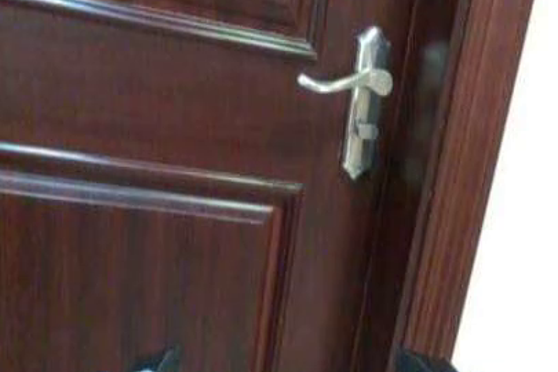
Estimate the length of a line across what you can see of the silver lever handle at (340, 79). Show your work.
Real size ≈ 11.8 cm
Opposite edges: (298, 78), (391, 82)
Size in pixels = √((391 − 298)² + (82 − 78)²) = 93 px
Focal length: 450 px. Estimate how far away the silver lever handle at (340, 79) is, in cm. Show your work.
Depth = focal length × real size / size in pixels = 450 × 11.8 / 93 = 57.1 cm
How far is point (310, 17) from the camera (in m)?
0.578
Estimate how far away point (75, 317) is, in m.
0.623
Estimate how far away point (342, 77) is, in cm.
59.5
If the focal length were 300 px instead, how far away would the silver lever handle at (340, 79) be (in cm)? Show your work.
Depth = focal length × real size / size in pixels = 300 × 11.8 / 93 = 38.1 cm
